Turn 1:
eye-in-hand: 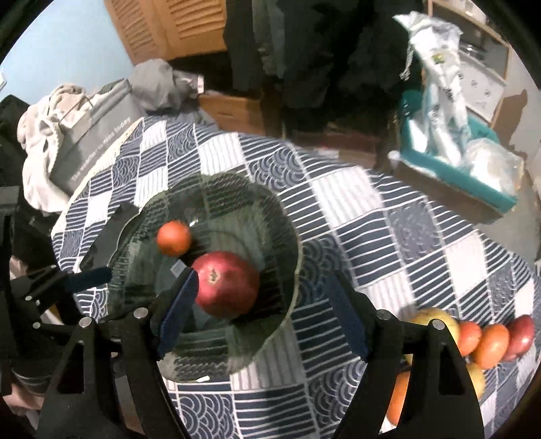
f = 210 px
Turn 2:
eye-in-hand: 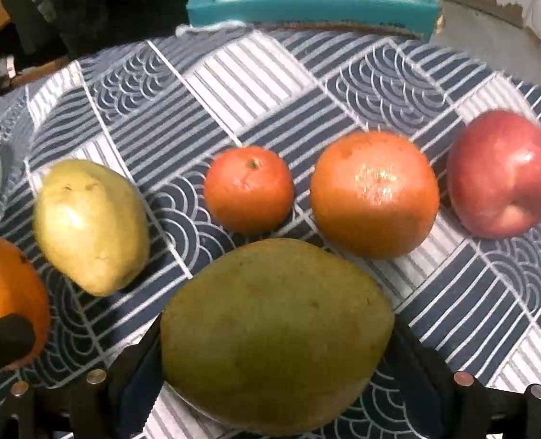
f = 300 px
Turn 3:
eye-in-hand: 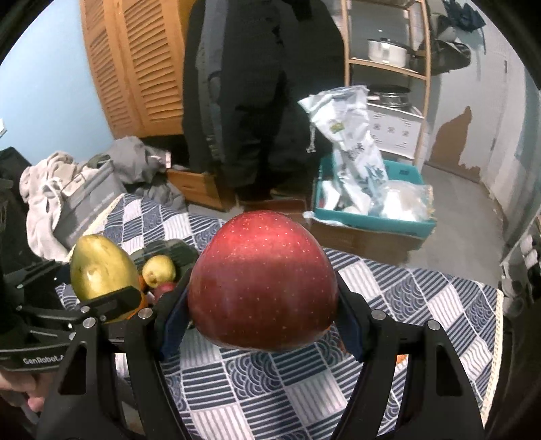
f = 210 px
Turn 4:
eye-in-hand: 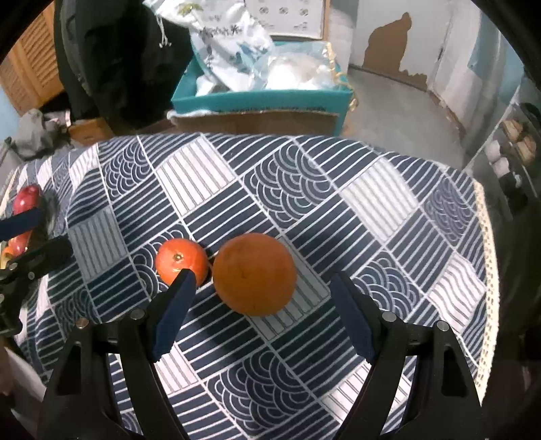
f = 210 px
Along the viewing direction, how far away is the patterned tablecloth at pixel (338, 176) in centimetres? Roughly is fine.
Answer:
Maybe 20 centimetres.
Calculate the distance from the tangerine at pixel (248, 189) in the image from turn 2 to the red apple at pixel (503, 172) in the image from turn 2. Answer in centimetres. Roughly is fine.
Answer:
The distance is about 12 centimetres.
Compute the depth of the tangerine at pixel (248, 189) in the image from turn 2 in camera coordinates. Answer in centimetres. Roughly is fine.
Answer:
About 13 centimetres.
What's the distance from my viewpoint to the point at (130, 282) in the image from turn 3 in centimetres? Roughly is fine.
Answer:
I'd say 13 centimetres.
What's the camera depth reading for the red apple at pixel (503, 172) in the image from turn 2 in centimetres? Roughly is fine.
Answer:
10 centimetres from the camera.
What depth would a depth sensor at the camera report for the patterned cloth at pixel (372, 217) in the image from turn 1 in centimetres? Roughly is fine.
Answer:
Its depth is about 21 centimetres.
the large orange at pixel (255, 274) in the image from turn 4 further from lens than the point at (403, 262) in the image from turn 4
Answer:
No.
